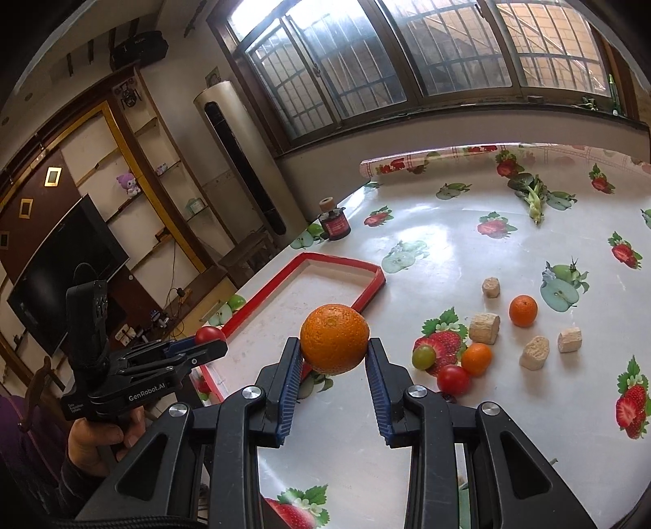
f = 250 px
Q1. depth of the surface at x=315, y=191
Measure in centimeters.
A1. Around 213.1 centimeters.

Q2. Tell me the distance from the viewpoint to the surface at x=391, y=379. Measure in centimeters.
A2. Estimated at 8.3 centimeters.

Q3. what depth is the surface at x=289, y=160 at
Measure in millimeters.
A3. It's about 2033 millimeters away.

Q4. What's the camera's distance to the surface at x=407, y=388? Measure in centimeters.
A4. I'd say 7.6 centimeters.

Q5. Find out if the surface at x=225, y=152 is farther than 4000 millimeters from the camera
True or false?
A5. False.

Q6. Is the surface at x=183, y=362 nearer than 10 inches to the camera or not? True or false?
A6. True.

